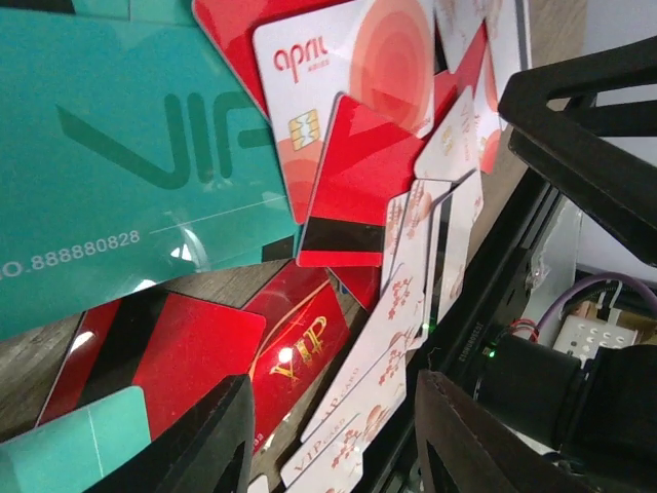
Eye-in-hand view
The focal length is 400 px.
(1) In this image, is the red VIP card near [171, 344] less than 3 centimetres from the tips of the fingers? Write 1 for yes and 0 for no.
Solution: 0
